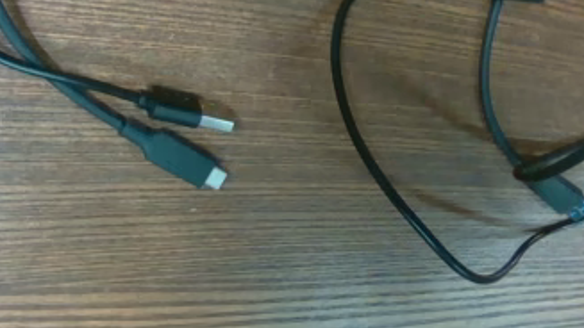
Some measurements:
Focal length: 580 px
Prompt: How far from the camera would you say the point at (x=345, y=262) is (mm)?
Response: 246 mm, roughly.

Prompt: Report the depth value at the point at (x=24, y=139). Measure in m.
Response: Somewhere near 0.186 m.

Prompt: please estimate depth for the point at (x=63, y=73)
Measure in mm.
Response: About 183 mm.

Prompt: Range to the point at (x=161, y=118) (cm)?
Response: Around 19.4 cm.

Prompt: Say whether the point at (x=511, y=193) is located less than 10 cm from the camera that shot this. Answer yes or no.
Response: No.

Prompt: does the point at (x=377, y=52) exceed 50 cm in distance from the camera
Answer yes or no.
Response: No.

